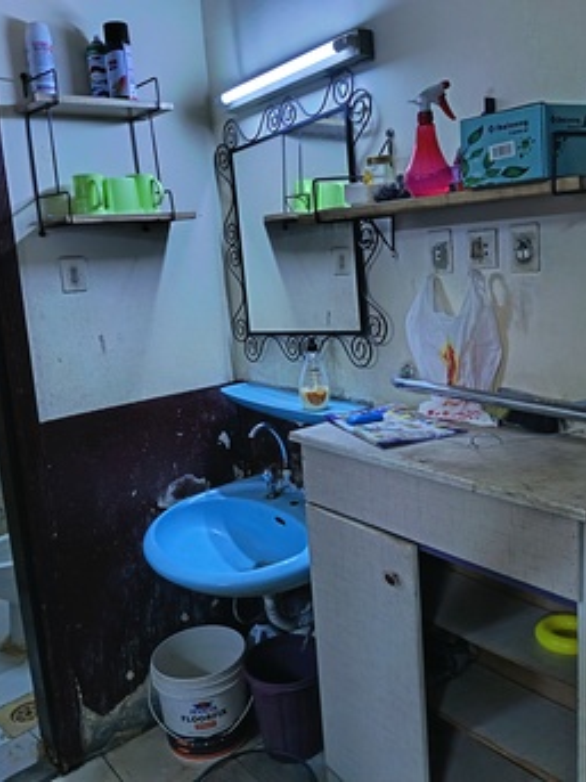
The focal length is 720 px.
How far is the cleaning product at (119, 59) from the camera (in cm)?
199.2
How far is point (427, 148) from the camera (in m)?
1.415
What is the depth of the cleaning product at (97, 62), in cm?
192.3
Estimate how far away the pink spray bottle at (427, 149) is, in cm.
146.5
